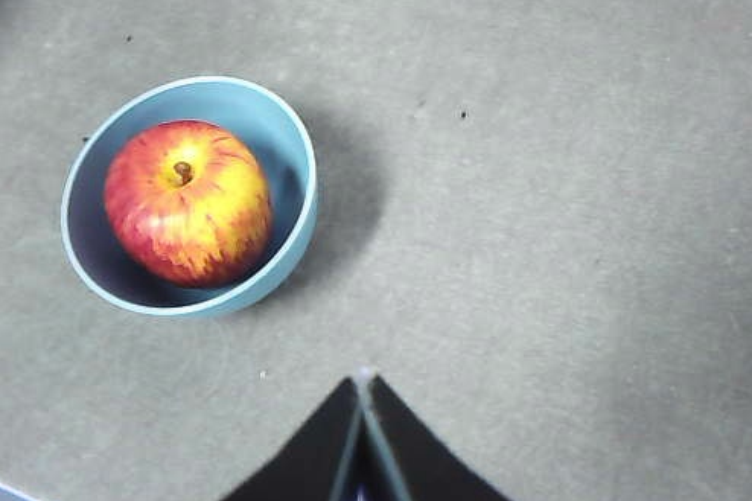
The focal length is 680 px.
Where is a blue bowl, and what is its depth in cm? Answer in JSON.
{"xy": [236, 104], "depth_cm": 34.2}
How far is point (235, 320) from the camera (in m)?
0.34
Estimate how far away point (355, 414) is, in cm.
11.0
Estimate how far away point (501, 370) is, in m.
0.31
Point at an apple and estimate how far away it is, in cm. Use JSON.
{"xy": [186, 194], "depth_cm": 29.6}
